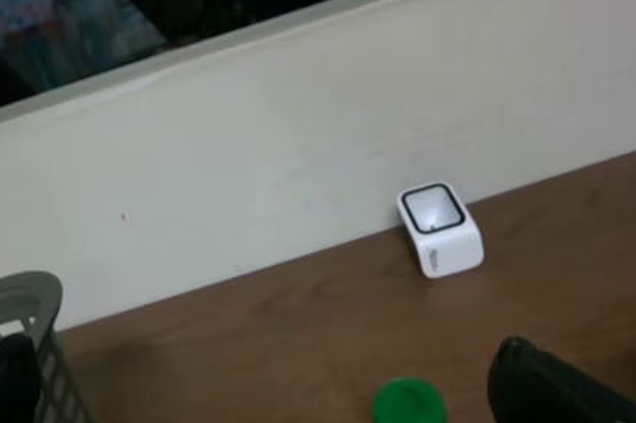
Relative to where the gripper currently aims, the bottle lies 5.3 in to the right and 12.2 in down.
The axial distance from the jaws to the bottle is 9.8 in.
